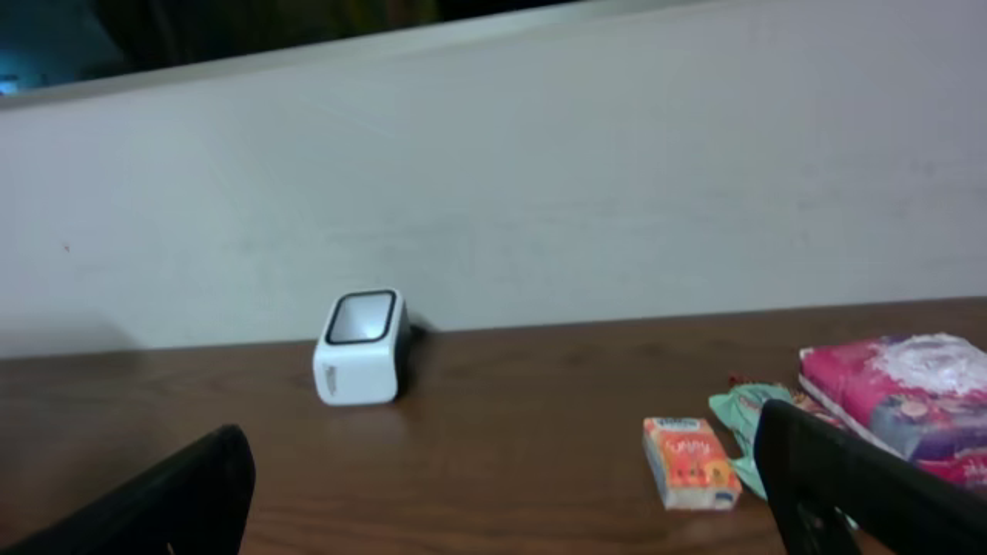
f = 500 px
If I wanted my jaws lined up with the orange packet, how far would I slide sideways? About 0.14 m to the right.
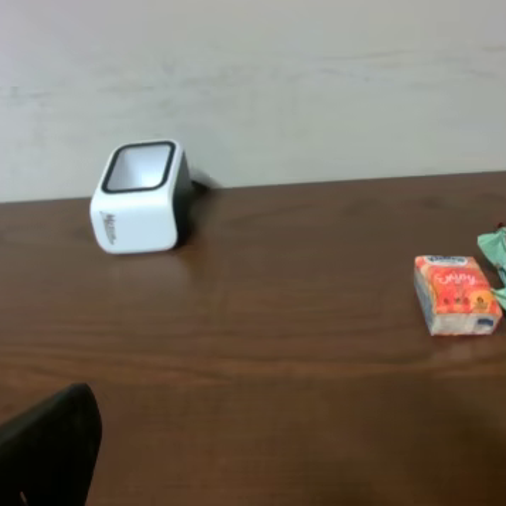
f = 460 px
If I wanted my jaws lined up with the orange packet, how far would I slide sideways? About 0.10 m to the right.
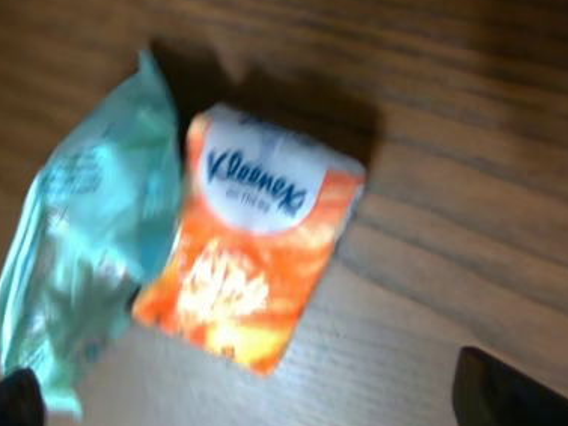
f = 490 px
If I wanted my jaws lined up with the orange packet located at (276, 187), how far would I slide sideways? About 0.01 m to the right.
